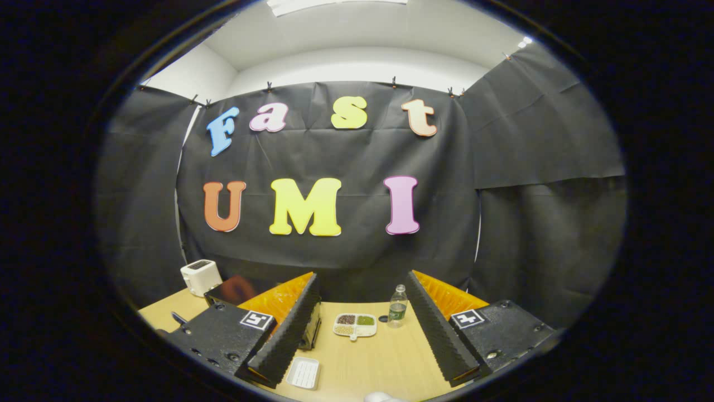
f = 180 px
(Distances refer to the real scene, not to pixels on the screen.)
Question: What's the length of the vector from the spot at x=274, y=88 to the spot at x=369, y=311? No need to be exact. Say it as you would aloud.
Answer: One thousand three hundred ninety millimetres

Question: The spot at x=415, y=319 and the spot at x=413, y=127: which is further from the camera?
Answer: The spot at x=413, y=127

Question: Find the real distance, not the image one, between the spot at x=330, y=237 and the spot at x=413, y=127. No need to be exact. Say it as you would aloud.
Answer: Seven hundred eleven millimetres

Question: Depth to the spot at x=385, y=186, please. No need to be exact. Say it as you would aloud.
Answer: Seven hundred seventy millimetres

